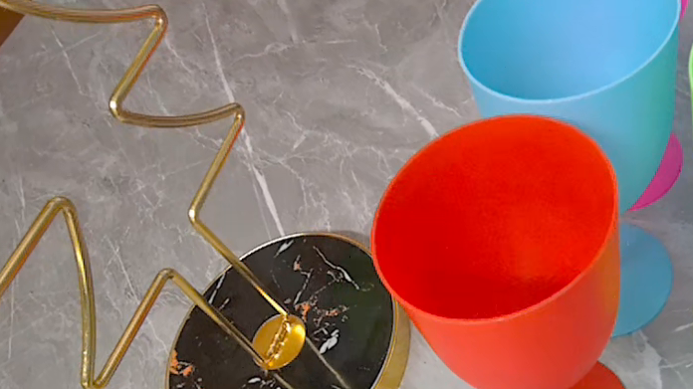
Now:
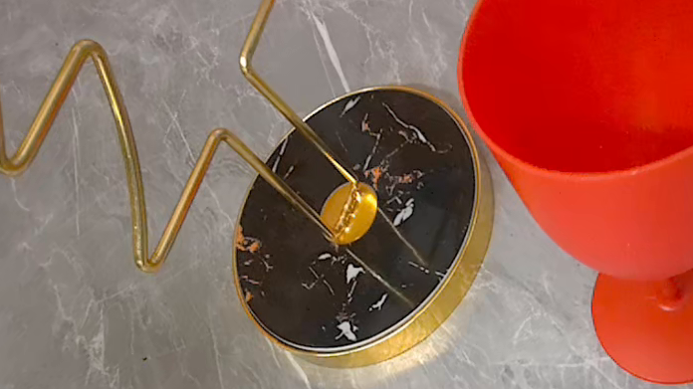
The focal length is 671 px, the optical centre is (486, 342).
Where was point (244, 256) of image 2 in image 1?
[177, 379]
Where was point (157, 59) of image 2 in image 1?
[103, 198]
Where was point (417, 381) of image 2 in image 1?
out of view
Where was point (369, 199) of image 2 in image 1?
[298, 329]
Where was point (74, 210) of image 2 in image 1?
[7, 335]
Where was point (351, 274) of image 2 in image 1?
out of view
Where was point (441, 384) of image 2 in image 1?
out of view
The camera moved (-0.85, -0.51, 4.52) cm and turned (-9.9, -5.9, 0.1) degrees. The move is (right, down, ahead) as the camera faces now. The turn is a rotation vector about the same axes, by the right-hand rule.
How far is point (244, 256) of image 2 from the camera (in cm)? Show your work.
Same point in image 1: (177, 379)
Lens distortion: small
Corrected for the turn = (177, 379) rotated by (9.9, 5.9, -0.1) degrees = (256, 264)
Parallax in x = 256 − 244 = 12 px
Pixels from centre = 256 − 486 = -230 px
Depth = (focal length × move right − pixels from centre × move ahead) ÷ parallax = (671 × (-0.85) − (-230) × 4.52) ÷ 12 = (-570.35 − (-1039.6)) ÷ 12 = 469.25 ÷ 12 = 39.1 cm
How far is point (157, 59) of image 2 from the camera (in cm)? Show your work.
Same point in image 1: (103, 198)
Lens distortion: small, but non-square pixels can throw off triangulation
Estimated depth ≈ 51.0 cm
